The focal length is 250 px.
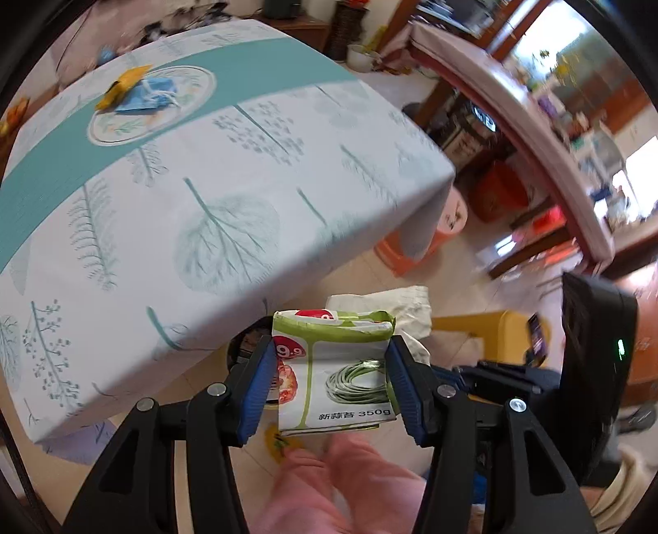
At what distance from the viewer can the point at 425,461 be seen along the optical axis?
81.1 cm

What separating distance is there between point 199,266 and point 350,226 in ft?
0.456

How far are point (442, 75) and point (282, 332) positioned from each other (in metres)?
1.043

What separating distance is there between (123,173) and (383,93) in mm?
1941

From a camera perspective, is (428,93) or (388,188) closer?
(388,188)

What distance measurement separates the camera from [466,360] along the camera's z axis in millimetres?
1007

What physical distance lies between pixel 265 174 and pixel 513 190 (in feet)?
4.908

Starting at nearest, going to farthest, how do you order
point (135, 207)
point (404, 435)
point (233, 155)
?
1. point (135, 207)
2. point (233, 155)
3. point (404, 435)

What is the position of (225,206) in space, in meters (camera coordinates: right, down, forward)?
(-0.091, -0.063, 0.206)

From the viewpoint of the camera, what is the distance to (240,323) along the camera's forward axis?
0.243 metres

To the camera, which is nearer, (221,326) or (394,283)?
(221,326)

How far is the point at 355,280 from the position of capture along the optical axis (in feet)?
3.151

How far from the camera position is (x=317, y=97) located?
0.284 metres

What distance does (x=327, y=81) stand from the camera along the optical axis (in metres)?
0.306

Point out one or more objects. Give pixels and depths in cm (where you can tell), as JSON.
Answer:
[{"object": "blue packet", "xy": [154, 95], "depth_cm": 20.1}, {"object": "yellow wrapper", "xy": [123, 84]}, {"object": "folded green-and-white grocery flyer", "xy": [341, 370], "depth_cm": 12.4}, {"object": "table", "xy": [247, 173], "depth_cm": 22.1}]

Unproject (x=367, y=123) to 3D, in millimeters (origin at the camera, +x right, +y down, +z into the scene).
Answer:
(52, -206, 290)

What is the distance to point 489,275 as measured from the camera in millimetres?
1205

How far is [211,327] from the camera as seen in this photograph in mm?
191
